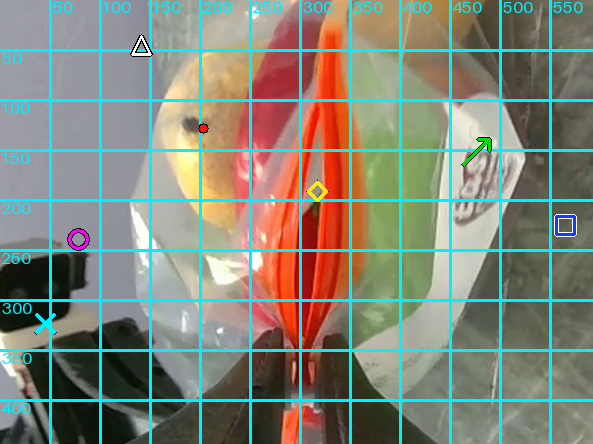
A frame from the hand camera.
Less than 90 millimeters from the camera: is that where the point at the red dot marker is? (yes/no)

No.

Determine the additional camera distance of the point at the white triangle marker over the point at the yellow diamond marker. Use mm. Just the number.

556

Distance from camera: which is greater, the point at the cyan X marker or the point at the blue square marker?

point at the cyan X marker

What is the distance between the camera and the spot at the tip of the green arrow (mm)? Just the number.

144

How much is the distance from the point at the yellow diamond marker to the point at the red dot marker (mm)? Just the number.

45

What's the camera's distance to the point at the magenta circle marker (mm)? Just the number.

738

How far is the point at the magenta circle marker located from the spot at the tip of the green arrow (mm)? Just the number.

667

